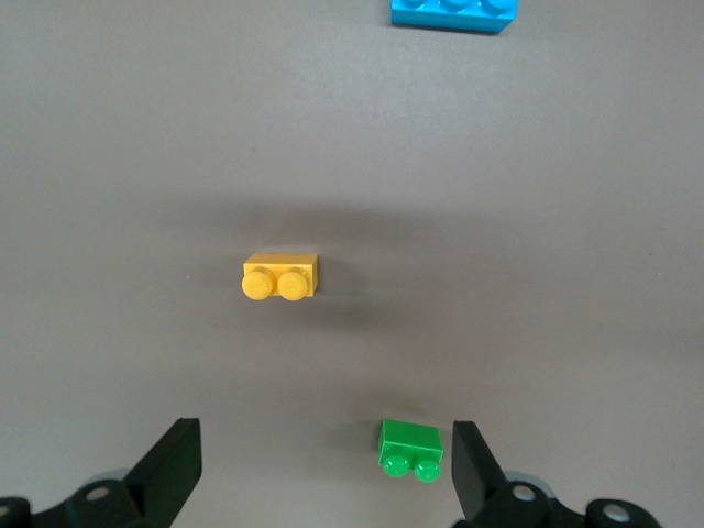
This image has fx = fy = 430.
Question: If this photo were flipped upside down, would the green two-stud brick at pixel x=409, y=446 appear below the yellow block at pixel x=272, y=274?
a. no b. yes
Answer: a

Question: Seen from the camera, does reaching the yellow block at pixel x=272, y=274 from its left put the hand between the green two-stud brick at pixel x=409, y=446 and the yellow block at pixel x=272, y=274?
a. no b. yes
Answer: a

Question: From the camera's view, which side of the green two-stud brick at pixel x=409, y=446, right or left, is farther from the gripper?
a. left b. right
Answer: b

